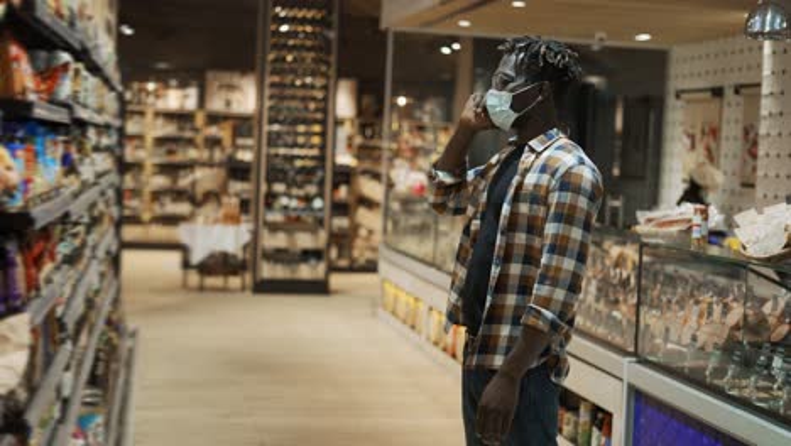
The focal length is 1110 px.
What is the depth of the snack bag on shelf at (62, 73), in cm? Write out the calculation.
Endpoints: (62, 51), (59, 100)
Actual size ≈ 17.0 cm
Apparent size = √((62 − 59)² + (100 − 51)²) = 49 px
Distance = focal length × actual size ÷ apparent size = 1110 × 17.0 ÷ 49 = 385.1 cm
